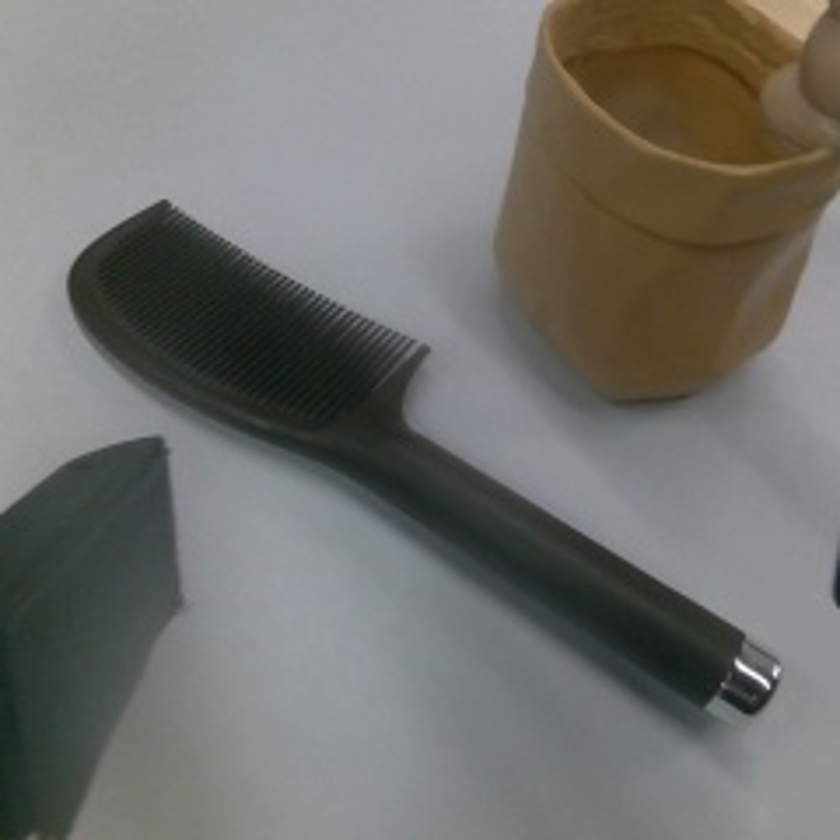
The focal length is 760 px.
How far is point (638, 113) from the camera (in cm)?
20.9
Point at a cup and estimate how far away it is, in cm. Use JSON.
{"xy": [649, 225], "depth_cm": 16.4}
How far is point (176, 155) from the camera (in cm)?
25.7
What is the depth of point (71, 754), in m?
0.070
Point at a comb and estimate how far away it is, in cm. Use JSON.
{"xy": [397, 449], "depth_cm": 18.6}
